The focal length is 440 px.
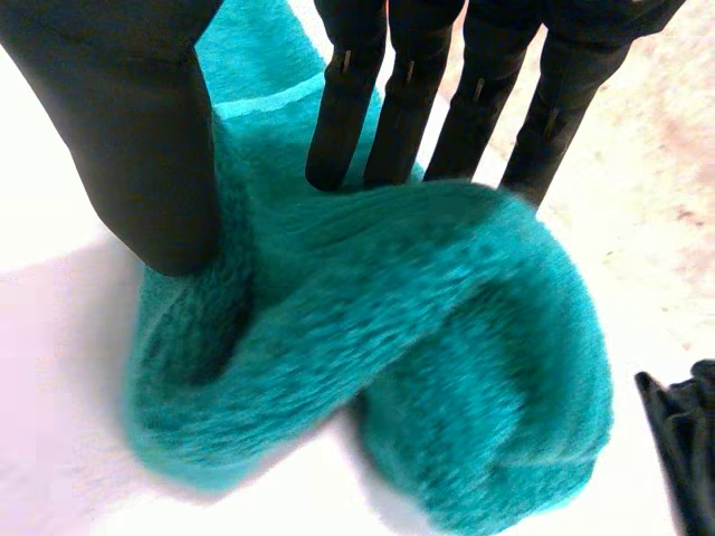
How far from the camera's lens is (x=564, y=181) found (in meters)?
0.564

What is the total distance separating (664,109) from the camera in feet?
1.624

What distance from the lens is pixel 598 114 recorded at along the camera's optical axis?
0.525 metres

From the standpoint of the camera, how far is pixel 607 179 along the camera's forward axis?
1.774 feet

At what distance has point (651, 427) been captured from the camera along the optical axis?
0.282 metres

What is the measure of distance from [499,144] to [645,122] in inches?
6.57

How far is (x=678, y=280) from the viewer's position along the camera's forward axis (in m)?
0.536

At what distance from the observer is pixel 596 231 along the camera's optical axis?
0.562 meters

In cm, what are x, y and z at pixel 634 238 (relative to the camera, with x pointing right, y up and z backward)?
(35.0, 3.2, -54.5)

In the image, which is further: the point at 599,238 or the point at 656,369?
the point at 599,238

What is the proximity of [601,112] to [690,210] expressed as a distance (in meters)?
0.155

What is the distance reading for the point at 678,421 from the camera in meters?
0.274

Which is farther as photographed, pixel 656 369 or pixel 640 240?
pixel 640 240

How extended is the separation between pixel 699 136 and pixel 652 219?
0.331 feet

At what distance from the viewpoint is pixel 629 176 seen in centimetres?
52.9

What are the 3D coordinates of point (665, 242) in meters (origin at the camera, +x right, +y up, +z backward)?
(0.380, 0.026, -0.532)

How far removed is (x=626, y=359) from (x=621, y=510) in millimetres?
185

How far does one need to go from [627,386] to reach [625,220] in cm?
31.2

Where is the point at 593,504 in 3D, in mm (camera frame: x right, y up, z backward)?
(103, -103, -186)
